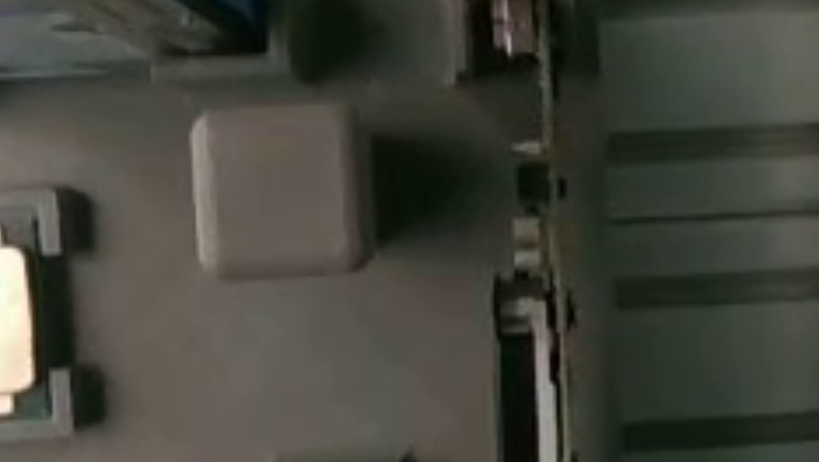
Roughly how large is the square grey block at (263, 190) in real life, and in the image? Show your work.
Actual span ≈ 2.9 cm
Edge pixels: (193, 195), (368, 185)
Span in the image = √((368 - 193)² + (195 - 185)²) = 175 px
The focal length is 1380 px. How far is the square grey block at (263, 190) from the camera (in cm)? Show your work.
Depth = focal length · actual span / span in the image = 1380 · 2.9 / 175 = 22.9 cm
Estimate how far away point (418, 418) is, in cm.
37.1
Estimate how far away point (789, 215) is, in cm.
37.8
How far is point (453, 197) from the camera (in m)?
0.370
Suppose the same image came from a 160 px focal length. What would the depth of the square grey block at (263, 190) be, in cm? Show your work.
Depth = focal length · actual span / span in the image = 160 · 2.9 / 175 = 2.7 cm
